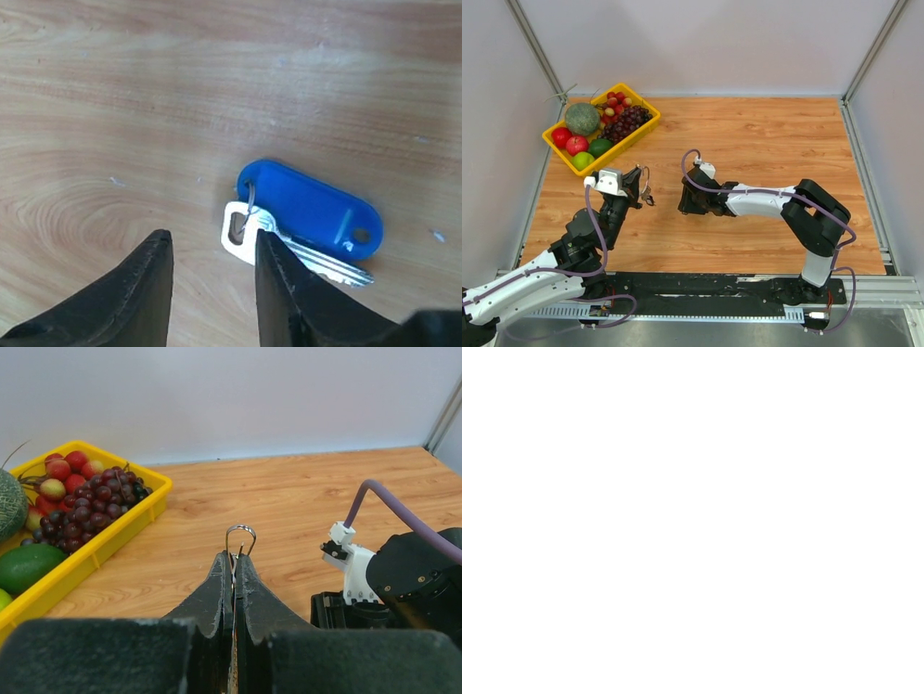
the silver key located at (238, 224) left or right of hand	right
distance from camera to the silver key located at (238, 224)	163 mm
